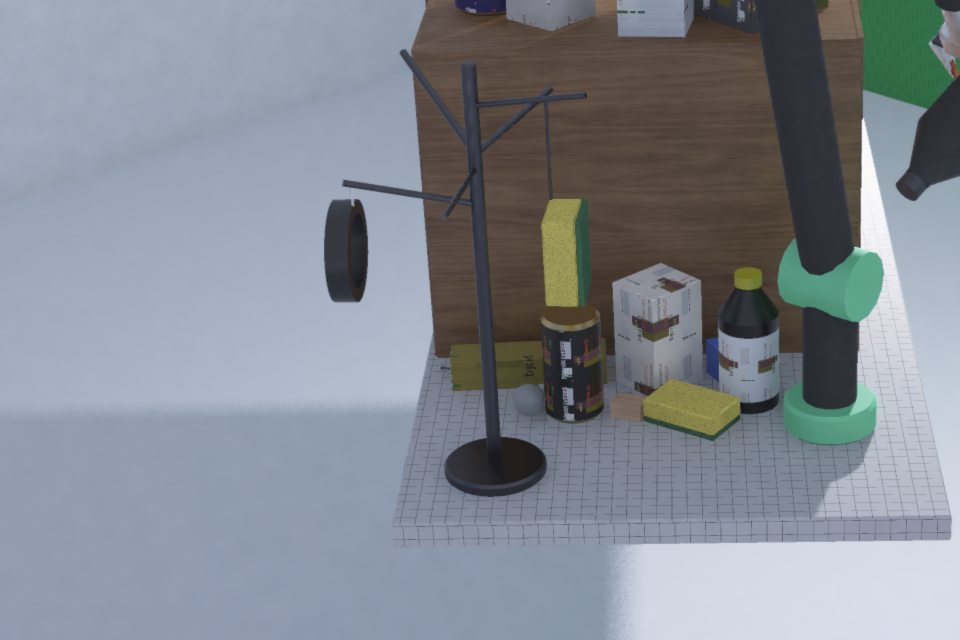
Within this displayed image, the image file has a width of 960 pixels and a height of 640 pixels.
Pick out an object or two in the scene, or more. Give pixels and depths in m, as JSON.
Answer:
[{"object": "block", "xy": [627, 407], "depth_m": 2.447}]

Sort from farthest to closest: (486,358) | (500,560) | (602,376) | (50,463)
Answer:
1. (50,463)
2. (500,560)
3. (602,376)
4. (486,358)

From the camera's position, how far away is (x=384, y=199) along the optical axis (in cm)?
550.3

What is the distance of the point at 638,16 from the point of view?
96.07 inches

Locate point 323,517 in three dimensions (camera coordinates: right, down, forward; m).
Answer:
(-0.294, 0.371, 4.138)

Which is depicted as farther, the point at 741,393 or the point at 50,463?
the point at 50,463

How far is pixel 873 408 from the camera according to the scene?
238.0 cm

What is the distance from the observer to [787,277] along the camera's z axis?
7.645 feet

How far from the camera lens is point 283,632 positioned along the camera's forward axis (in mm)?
3800

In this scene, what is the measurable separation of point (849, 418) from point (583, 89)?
468 mm

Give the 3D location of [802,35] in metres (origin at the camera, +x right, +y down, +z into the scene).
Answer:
(0.312, -0.275, 2.130)

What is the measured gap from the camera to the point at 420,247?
5.22m

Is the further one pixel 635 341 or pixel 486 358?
pixel 635 341

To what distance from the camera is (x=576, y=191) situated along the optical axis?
8.236 feet

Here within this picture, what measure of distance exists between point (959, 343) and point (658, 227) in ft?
7.36

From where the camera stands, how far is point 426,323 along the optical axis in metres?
4.86

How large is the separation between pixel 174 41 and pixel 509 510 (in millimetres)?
3734

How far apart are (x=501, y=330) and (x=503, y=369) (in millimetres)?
82
